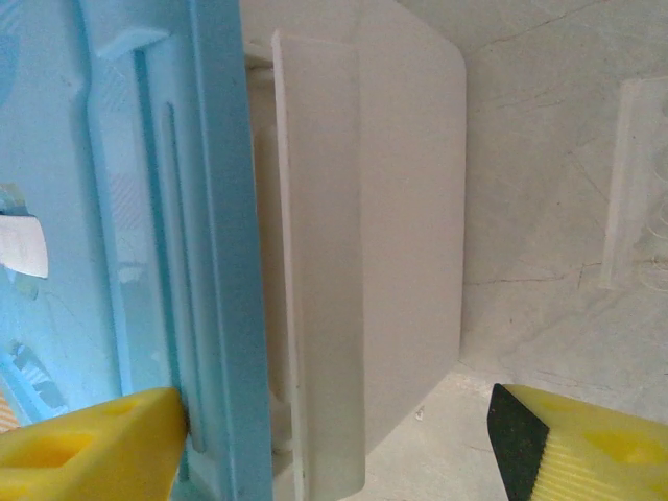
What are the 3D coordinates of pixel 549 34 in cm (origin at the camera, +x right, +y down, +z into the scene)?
(10.0, -9.9, 18.5)

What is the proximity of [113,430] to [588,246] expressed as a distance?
0.198 m

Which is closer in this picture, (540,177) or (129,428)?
(129,428)

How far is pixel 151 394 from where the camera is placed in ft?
0.278

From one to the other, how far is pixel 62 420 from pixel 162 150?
0.053m

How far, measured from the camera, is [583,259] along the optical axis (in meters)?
0.189

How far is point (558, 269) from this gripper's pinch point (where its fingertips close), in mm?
153

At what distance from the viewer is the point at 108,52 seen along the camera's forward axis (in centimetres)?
8.2

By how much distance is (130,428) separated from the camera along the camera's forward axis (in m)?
0.072

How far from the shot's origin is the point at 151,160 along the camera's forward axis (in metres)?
0.081

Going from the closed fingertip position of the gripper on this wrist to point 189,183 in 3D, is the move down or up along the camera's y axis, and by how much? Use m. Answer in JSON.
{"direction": "up", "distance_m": 0.048}

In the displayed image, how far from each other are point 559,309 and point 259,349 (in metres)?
0.171

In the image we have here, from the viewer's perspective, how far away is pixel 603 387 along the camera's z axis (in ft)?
0.625

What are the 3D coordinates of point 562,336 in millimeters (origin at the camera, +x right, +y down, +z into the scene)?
(114, 42, 200)

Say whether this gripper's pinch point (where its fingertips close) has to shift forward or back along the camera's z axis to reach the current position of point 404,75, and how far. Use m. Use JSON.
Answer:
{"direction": "forward", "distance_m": 0.053}

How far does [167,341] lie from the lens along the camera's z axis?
0.090 metres

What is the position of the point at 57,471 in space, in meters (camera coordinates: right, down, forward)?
(-0.039, 0.032, 0.059)

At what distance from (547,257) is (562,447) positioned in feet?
0.506

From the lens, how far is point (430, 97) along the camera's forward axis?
168 mm

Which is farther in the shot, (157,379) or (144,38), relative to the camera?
(157,379)

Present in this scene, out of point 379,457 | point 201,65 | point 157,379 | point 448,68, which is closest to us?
point 201,65

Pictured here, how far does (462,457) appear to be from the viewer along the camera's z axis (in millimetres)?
248

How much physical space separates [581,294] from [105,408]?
19.8 cm

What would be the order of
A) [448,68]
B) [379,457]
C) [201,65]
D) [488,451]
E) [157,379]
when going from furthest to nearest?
[379,457], [488,451], [448,68], [157,379], [201,65]

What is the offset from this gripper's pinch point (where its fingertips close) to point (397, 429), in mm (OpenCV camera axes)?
(45, 87, 188)

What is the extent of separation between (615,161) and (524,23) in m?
0.077

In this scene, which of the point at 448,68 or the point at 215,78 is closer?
the point at 215,78
